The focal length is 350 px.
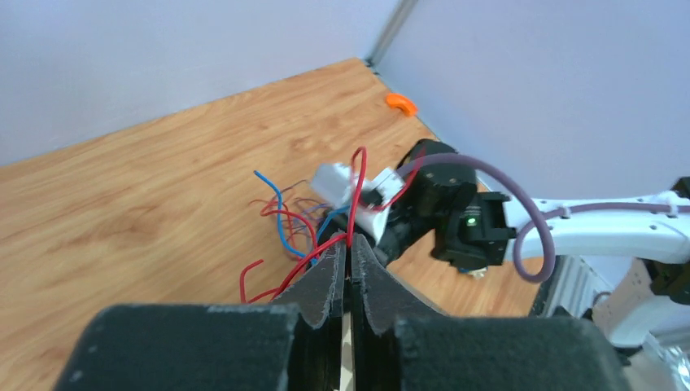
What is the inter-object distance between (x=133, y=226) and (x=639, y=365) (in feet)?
3.40

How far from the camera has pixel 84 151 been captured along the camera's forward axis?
0.48 metres

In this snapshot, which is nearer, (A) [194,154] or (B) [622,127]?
(A) [194,154]

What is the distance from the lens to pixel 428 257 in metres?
0.67

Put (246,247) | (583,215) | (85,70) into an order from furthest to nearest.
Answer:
(246,247) → (85,70) → (583,215)

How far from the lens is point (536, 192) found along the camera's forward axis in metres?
0.89

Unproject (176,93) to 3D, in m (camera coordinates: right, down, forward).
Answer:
(-0.277, -0.167, 0.555)

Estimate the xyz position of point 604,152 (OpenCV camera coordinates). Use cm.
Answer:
(55.4, -10.1, 76.4)

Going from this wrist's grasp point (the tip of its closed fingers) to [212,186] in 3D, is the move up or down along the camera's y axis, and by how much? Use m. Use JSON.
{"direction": "up", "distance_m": 0.036}

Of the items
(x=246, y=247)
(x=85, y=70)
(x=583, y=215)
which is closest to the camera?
(x=583, y=215)

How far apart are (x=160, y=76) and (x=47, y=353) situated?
0.37 m

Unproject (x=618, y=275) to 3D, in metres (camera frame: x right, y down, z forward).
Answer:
(0.662, 0.191, 0.862)

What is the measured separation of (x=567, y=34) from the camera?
2.322 feet

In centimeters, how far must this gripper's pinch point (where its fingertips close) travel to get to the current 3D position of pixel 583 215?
32.5

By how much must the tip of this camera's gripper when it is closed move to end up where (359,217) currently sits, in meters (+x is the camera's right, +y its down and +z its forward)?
(0.008, -0.002, 0.146)

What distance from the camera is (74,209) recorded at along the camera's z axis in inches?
17.41

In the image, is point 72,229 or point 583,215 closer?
point 583,215

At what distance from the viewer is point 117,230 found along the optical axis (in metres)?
0.45

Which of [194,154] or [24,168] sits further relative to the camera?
[194,154]

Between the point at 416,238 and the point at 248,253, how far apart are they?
10.36 inches

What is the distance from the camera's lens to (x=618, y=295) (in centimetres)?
51.1

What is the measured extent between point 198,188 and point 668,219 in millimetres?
581

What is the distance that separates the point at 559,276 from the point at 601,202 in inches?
20.87

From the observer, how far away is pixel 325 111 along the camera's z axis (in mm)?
757

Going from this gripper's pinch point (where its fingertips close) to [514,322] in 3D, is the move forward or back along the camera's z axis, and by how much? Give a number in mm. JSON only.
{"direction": "back", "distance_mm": 116}

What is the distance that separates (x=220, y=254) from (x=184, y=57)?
291mm

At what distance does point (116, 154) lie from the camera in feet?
1.65
